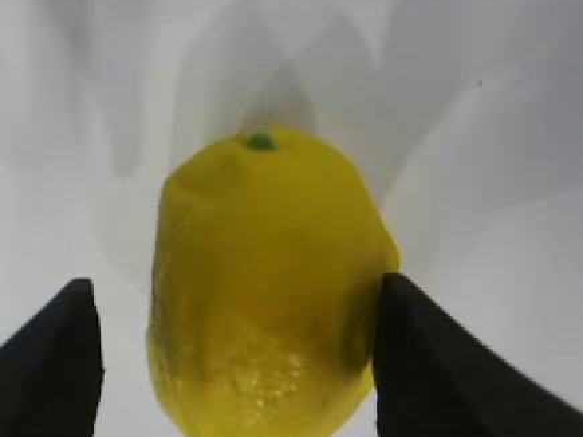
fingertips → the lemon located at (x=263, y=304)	0.4 in
